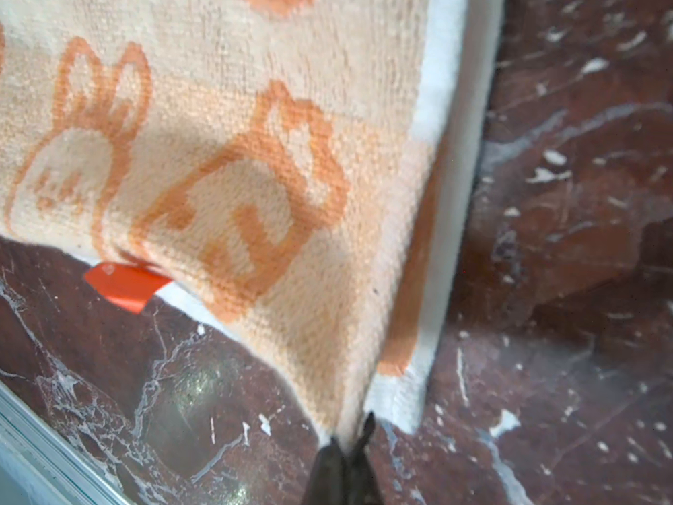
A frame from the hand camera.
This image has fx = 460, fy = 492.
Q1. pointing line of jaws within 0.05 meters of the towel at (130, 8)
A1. nope

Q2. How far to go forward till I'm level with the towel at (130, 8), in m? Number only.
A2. 0.060

